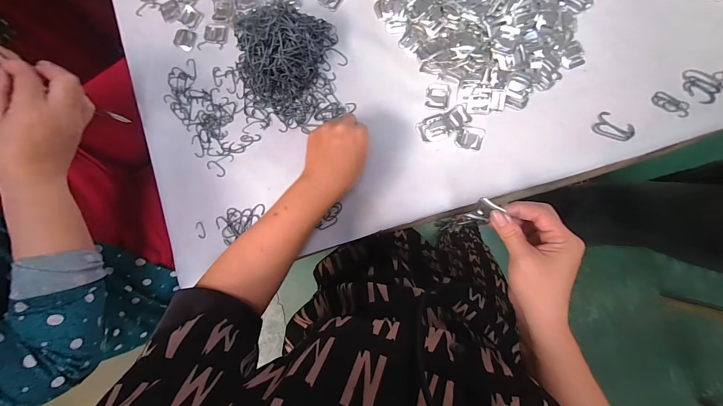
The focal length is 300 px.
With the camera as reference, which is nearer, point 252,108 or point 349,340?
point 349,340

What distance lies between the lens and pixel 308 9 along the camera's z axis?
46.4 centimetres

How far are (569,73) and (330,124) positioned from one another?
332 millimetres

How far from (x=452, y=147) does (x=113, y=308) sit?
23.28 inches

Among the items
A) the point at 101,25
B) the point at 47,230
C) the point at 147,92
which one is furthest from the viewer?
the point at 101,25

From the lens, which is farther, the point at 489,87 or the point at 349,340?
the point at 489,87

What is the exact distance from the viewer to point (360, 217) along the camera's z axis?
0.431 m

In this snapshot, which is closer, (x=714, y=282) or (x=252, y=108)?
(x=252, y=108)

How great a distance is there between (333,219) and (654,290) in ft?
4.436

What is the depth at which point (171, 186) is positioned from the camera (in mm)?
470

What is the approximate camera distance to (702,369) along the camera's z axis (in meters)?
1.092

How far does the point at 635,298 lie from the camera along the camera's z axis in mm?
1150

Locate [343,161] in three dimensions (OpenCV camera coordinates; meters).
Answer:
(-0.020, -0.047, 0.347)

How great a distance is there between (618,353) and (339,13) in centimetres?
152.0

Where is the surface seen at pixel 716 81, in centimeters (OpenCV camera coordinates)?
(45.4, -15.6, 39.0)

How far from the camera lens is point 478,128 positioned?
0.422m

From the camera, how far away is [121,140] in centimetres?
55.2

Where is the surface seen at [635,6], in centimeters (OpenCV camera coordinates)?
(36.5, -26.2, 40.7)

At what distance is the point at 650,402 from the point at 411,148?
147.0cm

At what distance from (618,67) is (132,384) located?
0.622 m

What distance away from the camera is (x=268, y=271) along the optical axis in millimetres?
342

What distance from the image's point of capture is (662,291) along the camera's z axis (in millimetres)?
1117

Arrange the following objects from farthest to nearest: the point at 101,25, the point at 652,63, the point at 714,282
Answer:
the point at 714,282
the point at 101,25
the point at 652,63
